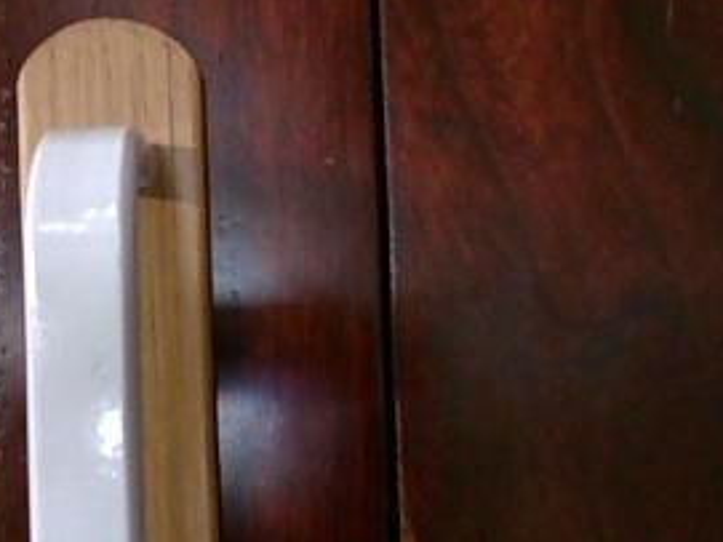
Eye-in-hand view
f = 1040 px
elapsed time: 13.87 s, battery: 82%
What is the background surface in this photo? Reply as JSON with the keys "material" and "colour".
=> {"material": "wood", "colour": "dark reddish-brown"}
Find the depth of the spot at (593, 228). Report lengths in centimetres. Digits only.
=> 16.3
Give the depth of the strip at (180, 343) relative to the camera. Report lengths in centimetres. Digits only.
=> 15.6
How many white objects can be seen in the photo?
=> There is one white object.
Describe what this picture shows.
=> A glossy white handle is mounted on a pale wood strip with a rounded top, against dark reddish-brown wooden panels.
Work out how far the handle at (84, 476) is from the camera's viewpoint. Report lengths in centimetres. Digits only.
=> 12.6
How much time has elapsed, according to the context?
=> 13.87 s
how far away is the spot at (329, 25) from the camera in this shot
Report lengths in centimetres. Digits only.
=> 16.4
